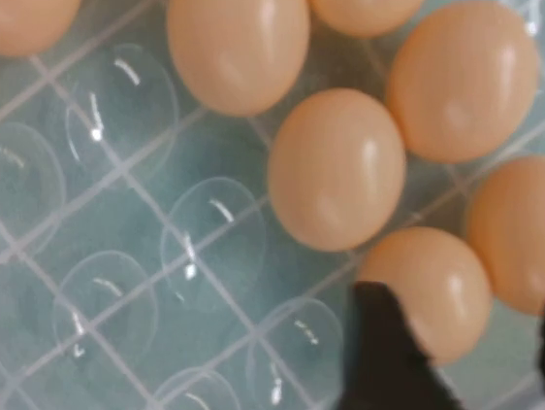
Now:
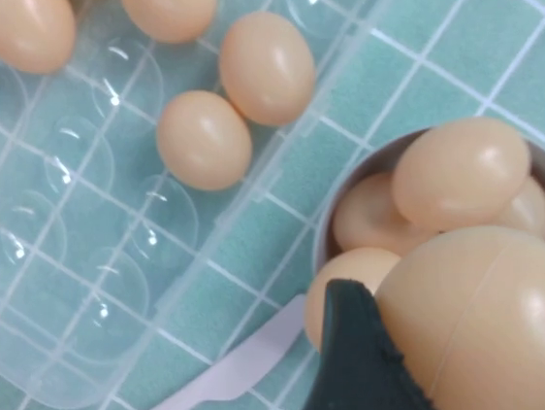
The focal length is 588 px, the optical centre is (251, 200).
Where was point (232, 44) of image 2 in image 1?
[532, 197]
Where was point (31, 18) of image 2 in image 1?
[274, 47]
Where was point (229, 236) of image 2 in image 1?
hidden
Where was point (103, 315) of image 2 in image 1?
out of view
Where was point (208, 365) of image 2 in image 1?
out of view
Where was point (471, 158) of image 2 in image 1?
out of view
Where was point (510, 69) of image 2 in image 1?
out of view
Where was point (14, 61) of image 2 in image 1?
[207, 90]
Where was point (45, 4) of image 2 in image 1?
[298, 32]
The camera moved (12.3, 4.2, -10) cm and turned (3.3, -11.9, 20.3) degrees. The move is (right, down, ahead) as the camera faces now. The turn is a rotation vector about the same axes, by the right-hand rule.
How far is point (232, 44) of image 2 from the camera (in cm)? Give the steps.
Same point in image 1: (532, 197)
Lens distortion: small
Without the rotation = (532, 197) rotated by (-3.3, 11.9, -20.3) degrees = (681, 99)
Shift in x = 681 - 232 = 449 px
Pixels from centre = 681 - 251 = 430 px
Depth = (focal length * move right - pixels from centre * move ahead) / shift = (588 * 12.3 - 430 * (-10)) / 449 = (7232.4 - (-4300)) / 449 = 11532.4 / 449 = 25.7 cm
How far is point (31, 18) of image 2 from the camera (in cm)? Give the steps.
Same point in image 1: (274, 47)
Lens distortion: small
Without the rotation = (274, 47) rotated by (-3.3, 11.9, -20.3) degrees = (345, 59)
Shift in x = 345 - 31 = 314 px
Pixels from centre = 345 - 251 = 94 px
Depth = (focal length * move right - pixels from centre * move ahead) / shift = (588 * 12.3 - 94 * (-10)) / 314 = (7232.4 - (-940)) / 314 = 8172.4 / 314 = 26.0 cm
